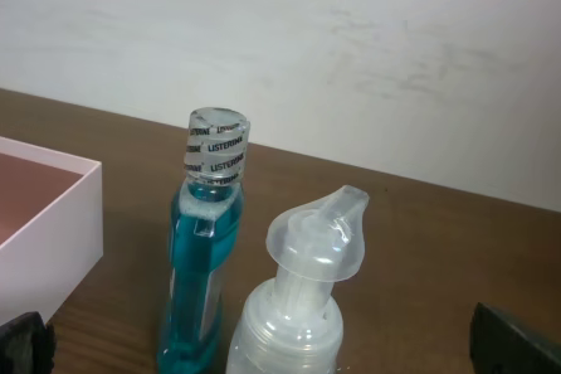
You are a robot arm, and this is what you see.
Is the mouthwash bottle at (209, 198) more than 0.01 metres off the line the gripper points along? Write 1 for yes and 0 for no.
1
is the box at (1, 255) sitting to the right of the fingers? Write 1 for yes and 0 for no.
0
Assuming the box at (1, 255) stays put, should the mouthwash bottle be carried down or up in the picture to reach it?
down
